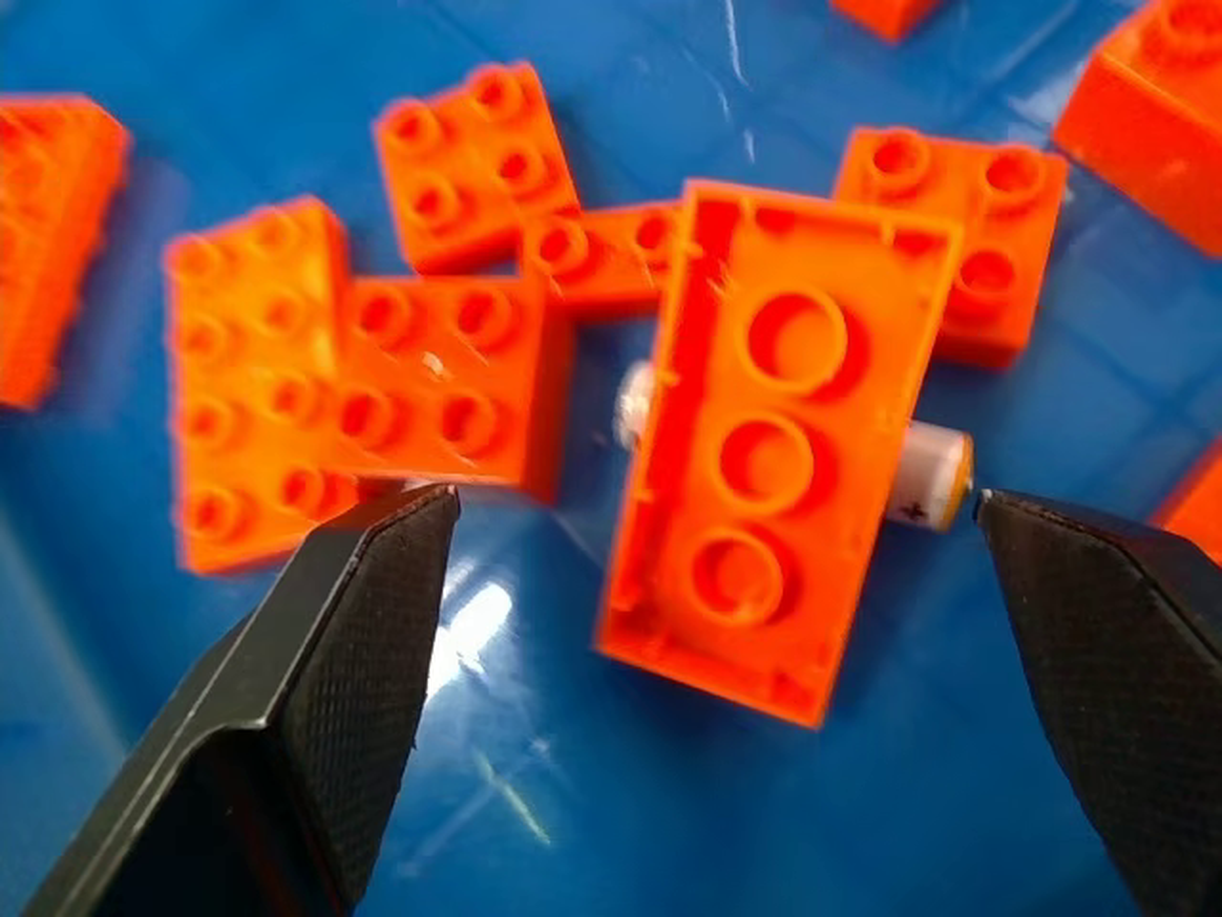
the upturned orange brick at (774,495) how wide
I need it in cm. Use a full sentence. A gripper closing on the upturned orange brick at (774,495) needs an opening of about 3.2 centimetres.
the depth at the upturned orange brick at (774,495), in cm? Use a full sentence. The upturned orange brick at (774,495) lies at roughly 9.7 centimetres from the camera.
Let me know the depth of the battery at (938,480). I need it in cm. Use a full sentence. The battery at (938,480) lies at roughly 10.3 centimetres from the camera.
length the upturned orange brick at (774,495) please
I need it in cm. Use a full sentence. In real life, the upturned orange brick at (774,495) is about 6.6 centimetres long.
